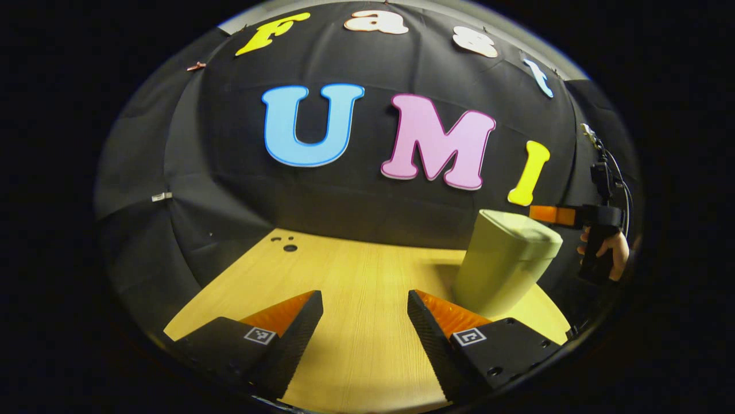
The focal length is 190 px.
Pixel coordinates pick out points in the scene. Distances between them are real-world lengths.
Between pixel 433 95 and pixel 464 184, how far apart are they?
35.1 cm

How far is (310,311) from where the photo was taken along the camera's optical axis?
0.384 ft

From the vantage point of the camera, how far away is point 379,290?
0.494m

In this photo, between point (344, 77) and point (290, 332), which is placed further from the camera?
point (344, 77)

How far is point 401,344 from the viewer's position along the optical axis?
0.309m

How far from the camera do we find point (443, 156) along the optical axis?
523 mm

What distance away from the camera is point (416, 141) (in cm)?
51.6

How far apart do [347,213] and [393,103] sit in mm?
450

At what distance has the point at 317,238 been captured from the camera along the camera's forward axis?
0.730 m

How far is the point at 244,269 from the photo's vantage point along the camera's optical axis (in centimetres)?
47.1

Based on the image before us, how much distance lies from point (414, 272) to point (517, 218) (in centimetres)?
38.7

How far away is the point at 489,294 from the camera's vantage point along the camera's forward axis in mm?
315

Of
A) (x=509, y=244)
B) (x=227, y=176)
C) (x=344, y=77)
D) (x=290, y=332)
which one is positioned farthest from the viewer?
(x=227, y=176)

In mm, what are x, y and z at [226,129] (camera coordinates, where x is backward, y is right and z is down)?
(-474, -528, -356)

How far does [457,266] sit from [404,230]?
0.890ft

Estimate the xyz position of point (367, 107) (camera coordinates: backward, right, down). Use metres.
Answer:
(-0.475, 0.002, -0.364)

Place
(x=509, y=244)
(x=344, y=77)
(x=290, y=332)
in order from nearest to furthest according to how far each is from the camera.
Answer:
(x=290, y=332), (x=509, y=244), (x=344, y=77)

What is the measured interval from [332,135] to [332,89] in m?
0.178

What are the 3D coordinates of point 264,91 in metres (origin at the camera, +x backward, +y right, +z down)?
(-0.426, -0.352, -0.476)

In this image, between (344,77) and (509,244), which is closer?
(509,244)

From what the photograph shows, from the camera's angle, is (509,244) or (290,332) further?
(509,244)

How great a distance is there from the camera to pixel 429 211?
2.052ft

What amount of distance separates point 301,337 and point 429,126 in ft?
1.989
